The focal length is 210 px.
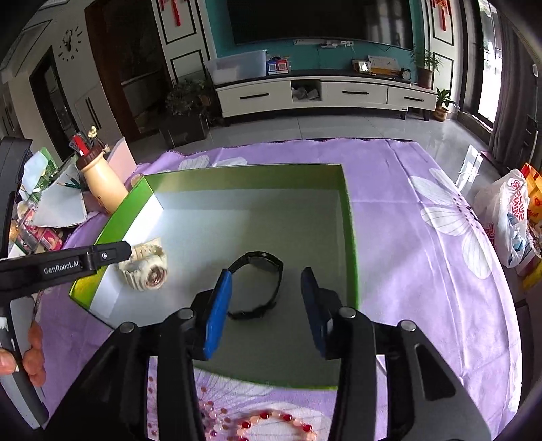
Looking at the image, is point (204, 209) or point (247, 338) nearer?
point (247, 338)

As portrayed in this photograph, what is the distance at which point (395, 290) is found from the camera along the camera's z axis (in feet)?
0.58

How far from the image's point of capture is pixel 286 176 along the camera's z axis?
23.1cm

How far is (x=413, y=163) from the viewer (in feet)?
1.03

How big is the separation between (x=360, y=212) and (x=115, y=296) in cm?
34.5

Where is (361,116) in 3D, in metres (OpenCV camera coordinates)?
(0.817, -0.916, 1.532)

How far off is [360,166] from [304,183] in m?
0.16

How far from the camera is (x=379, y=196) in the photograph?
269mm

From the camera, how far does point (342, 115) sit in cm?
156.3

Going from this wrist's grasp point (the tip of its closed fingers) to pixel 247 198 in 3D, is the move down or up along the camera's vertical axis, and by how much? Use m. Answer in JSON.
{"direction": "up", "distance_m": 0.065}

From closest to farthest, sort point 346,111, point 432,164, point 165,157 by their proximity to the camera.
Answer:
point 432,164 → point 165,157 → point 346,111

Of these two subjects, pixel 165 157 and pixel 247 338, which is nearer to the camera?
pixel 247 338

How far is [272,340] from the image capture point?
16.5cm

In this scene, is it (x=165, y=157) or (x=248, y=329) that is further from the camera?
(x=165, y=157)

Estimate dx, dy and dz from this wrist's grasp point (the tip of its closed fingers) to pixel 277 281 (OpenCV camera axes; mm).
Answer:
(9, 25, 76)

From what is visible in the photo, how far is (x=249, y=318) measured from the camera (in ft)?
0.60

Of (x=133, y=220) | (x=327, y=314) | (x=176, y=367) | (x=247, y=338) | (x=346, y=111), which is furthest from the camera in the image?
(x=346, y=111)

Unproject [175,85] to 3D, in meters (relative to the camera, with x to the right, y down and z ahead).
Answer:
(-0.839, -1.234, 1.473)

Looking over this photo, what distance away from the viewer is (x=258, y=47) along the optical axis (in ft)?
4.44

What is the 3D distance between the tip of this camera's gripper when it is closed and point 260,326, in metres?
0.08

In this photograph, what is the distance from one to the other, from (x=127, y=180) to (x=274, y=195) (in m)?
0.40

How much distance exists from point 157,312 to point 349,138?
45.4cm

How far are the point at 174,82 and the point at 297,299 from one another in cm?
217.7

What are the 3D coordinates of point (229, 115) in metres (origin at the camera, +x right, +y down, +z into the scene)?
(-0.324, -0.887, 1.583)

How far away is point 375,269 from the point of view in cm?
19.8

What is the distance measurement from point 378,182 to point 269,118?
1611mm

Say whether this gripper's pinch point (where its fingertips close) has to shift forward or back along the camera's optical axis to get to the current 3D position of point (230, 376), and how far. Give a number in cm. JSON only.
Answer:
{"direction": "back", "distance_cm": 3.4}
